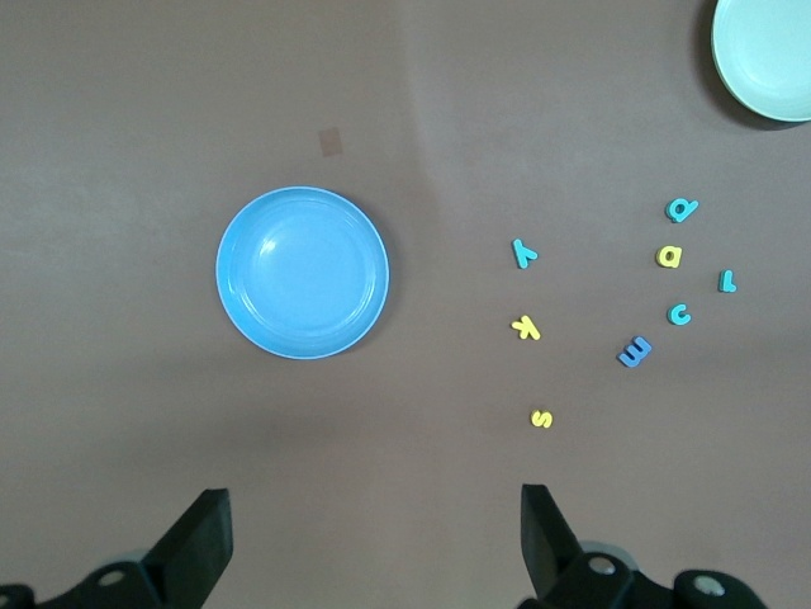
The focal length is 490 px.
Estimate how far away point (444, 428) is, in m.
0.613
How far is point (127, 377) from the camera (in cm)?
60.1
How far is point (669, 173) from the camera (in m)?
0.570
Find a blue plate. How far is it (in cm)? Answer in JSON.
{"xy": [302, 263], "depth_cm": 57.8}
